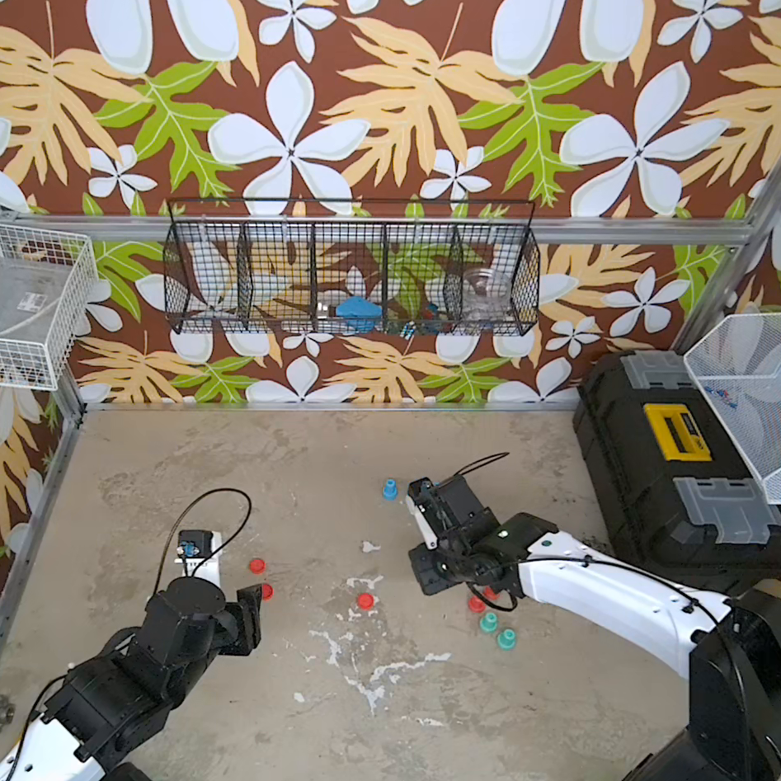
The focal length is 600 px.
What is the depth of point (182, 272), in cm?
99.1
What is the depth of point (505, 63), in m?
0.79
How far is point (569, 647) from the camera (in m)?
0.92
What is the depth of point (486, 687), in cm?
88.3
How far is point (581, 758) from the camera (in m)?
0.82
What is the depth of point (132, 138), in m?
0.86
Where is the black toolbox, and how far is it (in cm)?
(666, 477), 89.7 cm
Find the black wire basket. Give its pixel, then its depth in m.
(358, 268), 1.021 m
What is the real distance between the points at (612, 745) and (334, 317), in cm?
74.3
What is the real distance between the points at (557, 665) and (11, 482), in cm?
94.5
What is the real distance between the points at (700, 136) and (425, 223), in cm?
39.8
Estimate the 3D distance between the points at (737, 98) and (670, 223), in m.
0.18
